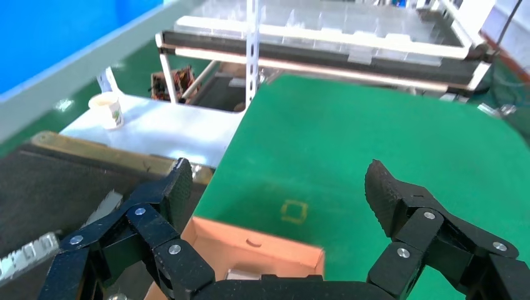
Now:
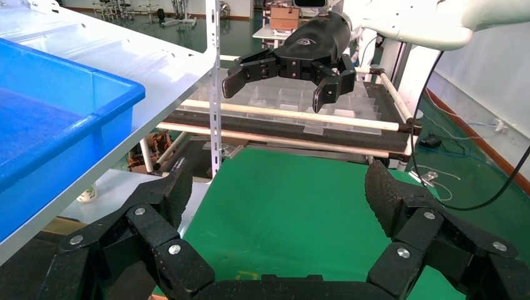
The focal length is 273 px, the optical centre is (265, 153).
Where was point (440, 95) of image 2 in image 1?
[497, 36]
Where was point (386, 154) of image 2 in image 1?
[444, 88]
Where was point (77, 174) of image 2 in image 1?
[97, 41]
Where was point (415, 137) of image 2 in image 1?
[486, 66]
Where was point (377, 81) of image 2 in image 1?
[434, 6]
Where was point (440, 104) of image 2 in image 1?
[495, 46]
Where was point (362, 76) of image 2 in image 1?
[414, 2]
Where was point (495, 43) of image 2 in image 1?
out of view
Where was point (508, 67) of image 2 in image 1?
out of view
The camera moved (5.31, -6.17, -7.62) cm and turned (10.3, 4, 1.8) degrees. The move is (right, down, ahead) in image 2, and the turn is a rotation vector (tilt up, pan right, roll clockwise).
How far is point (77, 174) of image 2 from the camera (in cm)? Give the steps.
In image 1: (97, 41)
Lens distortion: small
Corrected for the turn = (97, 41) rotated by (-10.3, -4, -1.8) degrees = (77, 97)
Parallax in y = 97 - 174 = -77 px
Pixels from centre = 97 - 153 = -56 px
Depth = (focal length * move down - pixels from centre * move ahead) / parallax = (273 * (-6.17) - (-56) * (-7.62)) / (-77) = (-1684.41 - 426.72) / (-77) = -2111.13 / (-77) = 27.4 cm
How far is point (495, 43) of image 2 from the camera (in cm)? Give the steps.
In image 1: out of view, so can't triangulate
Estimated depth ≈ 227.2 cm
